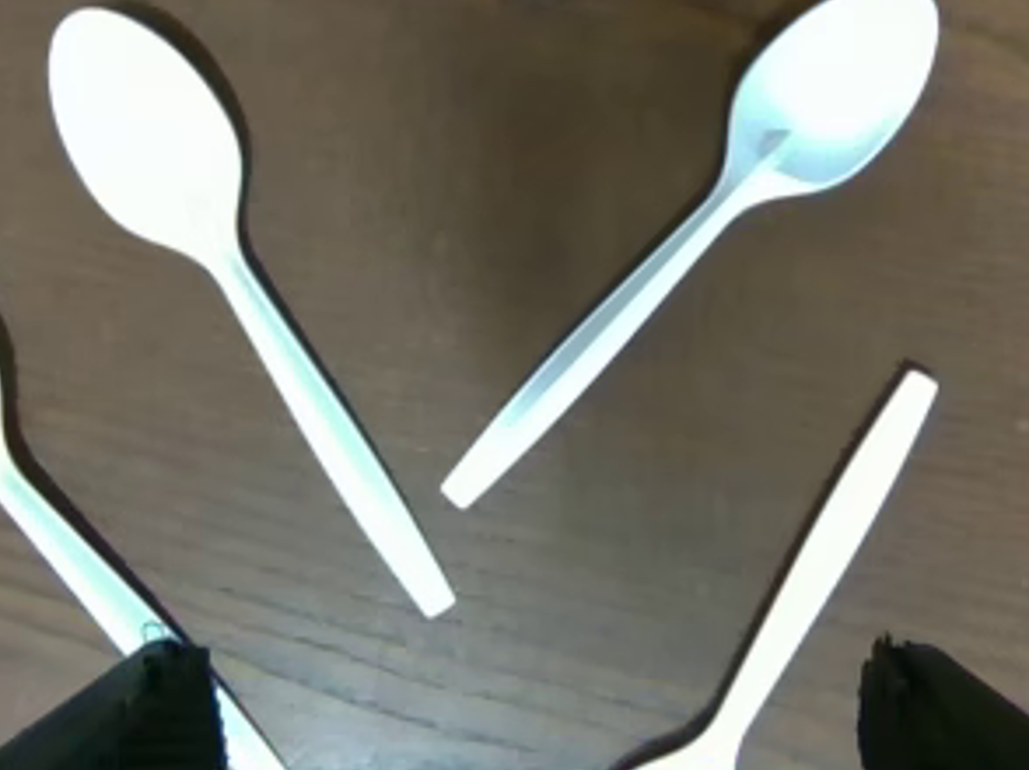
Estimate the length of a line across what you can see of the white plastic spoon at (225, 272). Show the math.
Physical span ≈ 16.4 cm
Opposite edges: (76, 11), (413, 600)
Apparent span = √((413 − 76)² + (600 − 11)²) = 679 px
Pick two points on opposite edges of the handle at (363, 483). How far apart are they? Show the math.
Physical span ≈ 10.0 cm
Opposite edges: (227, 261), (441, 610)
Apparent span = √((441 − 227)² + (610 − 261)²) = 409 px
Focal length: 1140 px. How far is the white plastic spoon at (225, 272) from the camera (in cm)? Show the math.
Depth = focal length × physical span ÷ apparent span = 1140 × 16.4 ÷ 679 = 27.5 cm
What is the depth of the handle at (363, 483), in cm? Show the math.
Depth = focal length × physical span ÷ apparent span = 1140 × 10.0 ÷ 409 = 27.9 cm
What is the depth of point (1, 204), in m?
0.284
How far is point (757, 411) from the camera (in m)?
0.281
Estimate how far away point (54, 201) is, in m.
0.285
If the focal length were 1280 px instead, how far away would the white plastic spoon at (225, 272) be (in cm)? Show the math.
Depth = focal length × physical span ÷ apparent span = 1280 × 16.4 ÷ 679 = 30.9 cm
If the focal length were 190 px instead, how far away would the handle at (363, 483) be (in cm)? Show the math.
Depth = focal length × physical span ÷ apparent span = 190 × 10.0 ÷ 409 = 4.6 cm
